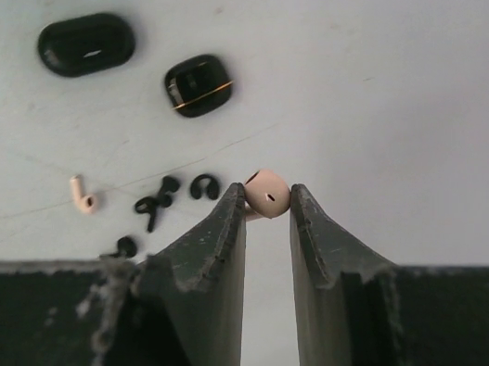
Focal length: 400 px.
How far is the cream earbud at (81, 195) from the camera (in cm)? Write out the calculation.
Actual size ~ 2.9 cm
Edge pixels: (70, 181), (94, 212)
Size in the image = sqrt((94 - 70)**2 + (212 - 181)**2) = 39 px
Distance = focal length * actual size / size in the image = 400 * 2.9 / 39 = 29.7 cm
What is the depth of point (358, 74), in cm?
39.9
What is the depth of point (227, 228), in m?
0.099
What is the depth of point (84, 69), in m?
0.280
